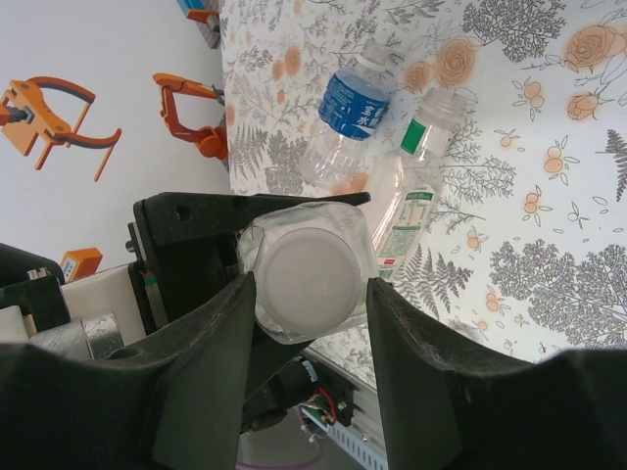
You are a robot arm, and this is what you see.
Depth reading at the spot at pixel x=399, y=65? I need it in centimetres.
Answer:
39.5
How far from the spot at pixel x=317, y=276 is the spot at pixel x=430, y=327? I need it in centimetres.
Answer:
3.8
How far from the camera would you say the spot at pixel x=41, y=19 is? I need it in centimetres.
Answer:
59.6
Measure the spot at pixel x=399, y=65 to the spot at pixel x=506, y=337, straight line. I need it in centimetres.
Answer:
28.5
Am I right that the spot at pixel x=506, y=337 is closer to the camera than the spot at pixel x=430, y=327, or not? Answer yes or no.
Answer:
no
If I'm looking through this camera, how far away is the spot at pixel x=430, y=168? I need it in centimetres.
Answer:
38.3
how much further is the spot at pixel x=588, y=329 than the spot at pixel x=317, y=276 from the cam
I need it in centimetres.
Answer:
17.4
